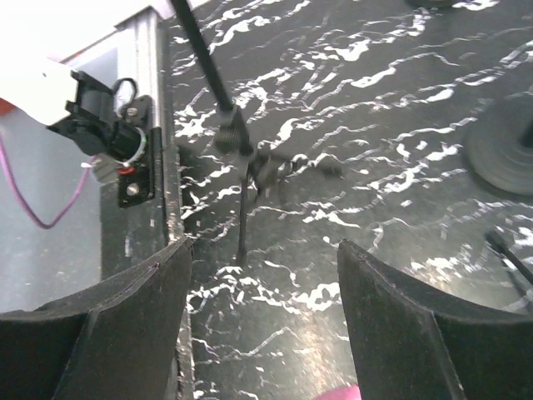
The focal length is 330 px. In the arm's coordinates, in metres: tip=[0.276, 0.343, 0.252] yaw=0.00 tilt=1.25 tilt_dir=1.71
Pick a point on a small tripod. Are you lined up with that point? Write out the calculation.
Small tripod: pixel (236, 142)
Where the gripper would land if it went straight down: (349, 291)
Gap right in the picture ≈ -0.070 m
Gap up in the picture ≈ 0.126 m
Picture right, in the arm's axes = (cos(yaw), sin(yaw)) = (cos(0.00), sin(0.00)) = (1.000, 0.000)
Picture up, in the arm's axes = (-sin(yaw), cos(yaw)) = (0.000, 1.000)
Move = gap right × picture right + gap up × picture up = -0.070 × (1.000, 0.000) + 0.126 × (0.000, 1.000) = (-0.070, 0.126) m
Goal = tip + move = (0.276, 0.343) + (-0.070, 0.126) = (0.206, 0.469) m
Distance to move = √((-0.070)² + 0.126²) = 0.144 m
Lined up (within 0.02 m)? 0.144 ≥ 0.02, so no
